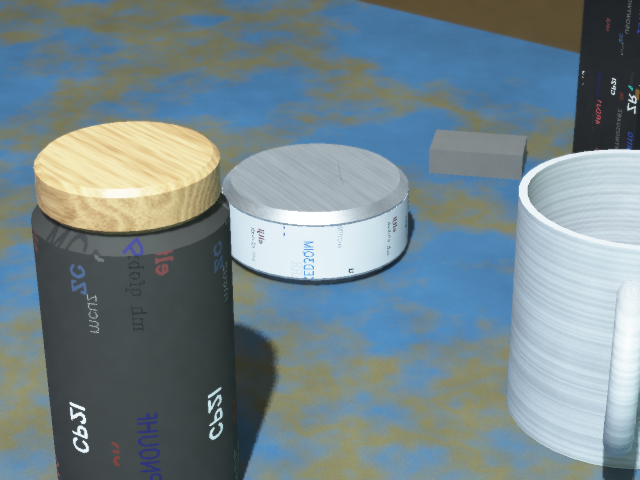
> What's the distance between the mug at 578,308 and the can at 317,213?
6.4 inches.
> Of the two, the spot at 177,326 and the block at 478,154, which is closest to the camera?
The spot at 177,326.
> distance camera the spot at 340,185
25.8 inches.
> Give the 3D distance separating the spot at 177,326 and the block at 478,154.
12.8 inches.
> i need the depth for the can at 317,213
24.8 inches.
